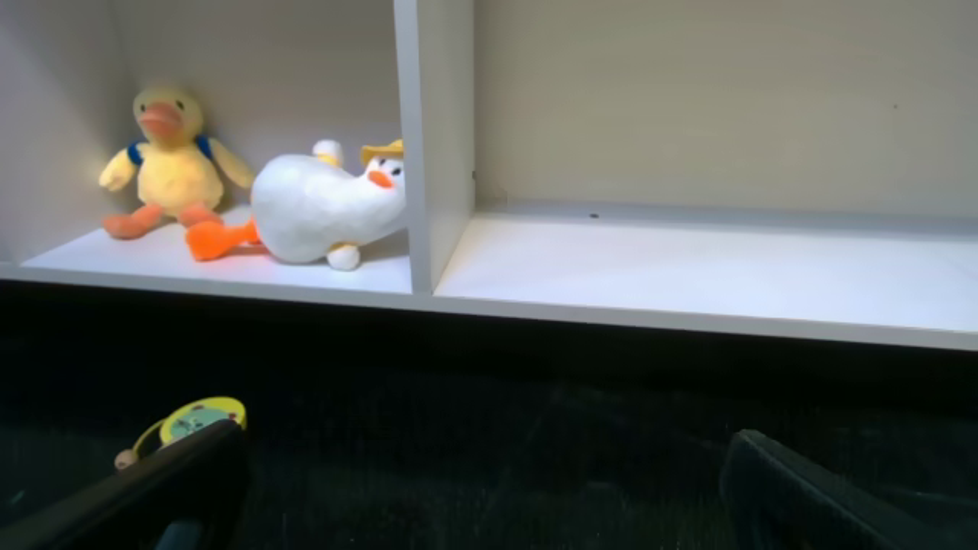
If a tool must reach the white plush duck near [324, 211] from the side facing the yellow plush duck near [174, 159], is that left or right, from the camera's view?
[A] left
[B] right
[A]
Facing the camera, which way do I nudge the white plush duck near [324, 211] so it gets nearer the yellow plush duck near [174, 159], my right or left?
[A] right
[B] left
[A]
